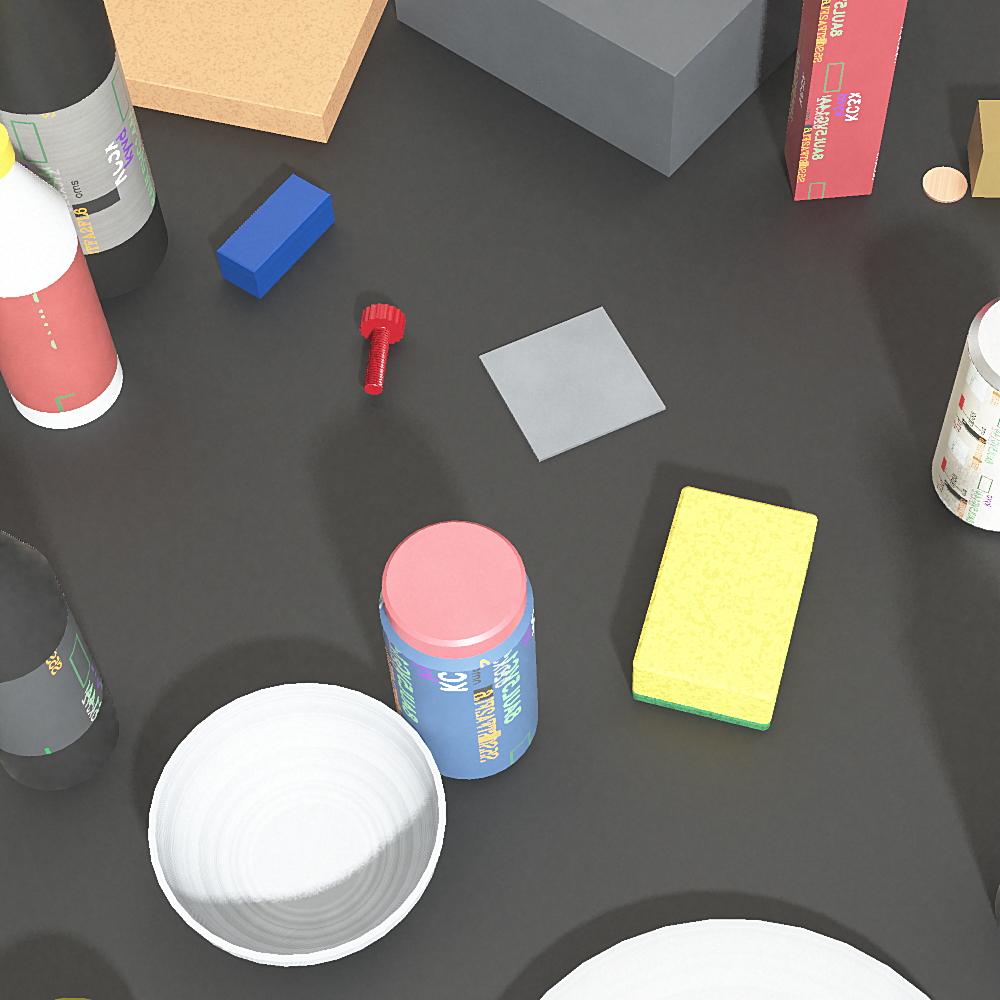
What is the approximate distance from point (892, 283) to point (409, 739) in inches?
15.38

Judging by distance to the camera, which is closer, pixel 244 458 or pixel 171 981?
pixel 171 981

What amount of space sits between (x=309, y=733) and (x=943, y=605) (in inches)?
12.60

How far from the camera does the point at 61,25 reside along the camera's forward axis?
3.134 feet

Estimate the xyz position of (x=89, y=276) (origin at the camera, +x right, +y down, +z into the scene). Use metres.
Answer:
(-0.208, -0.113, 1.013)

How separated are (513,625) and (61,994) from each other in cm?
27.2

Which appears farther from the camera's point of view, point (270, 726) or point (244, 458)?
point (244, 458)

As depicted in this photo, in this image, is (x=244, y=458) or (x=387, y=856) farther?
(x=244, y=458)

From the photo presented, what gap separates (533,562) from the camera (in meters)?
1.017

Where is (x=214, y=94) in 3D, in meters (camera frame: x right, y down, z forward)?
(-0.166, -0.235, 1.161)

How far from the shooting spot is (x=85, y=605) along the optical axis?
1.013 meters

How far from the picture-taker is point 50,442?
1.066 metres

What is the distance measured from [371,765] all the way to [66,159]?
13.64 inches

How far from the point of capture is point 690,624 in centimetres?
95.5

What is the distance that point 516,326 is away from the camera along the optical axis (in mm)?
1096

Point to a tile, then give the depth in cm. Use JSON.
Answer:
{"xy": [571, 383], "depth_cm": 107.2}

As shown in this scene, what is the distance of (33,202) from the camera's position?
94.9 centimetres

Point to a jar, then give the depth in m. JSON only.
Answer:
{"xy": [462, 646], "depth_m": 0.840}

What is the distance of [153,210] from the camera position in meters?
1.098
